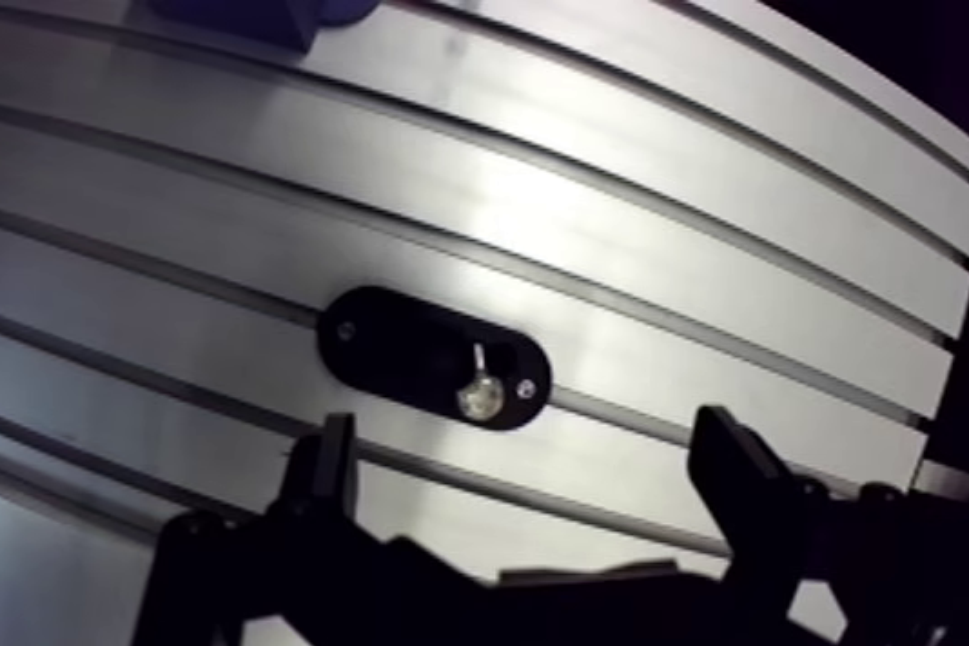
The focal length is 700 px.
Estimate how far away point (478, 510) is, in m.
0.318
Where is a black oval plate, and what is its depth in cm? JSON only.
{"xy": [398, 345], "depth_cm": 29.7}
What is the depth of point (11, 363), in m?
0.303
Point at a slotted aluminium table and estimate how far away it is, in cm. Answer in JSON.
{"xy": [694, 236], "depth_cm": 30.3}
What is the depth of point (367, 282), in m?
0.303
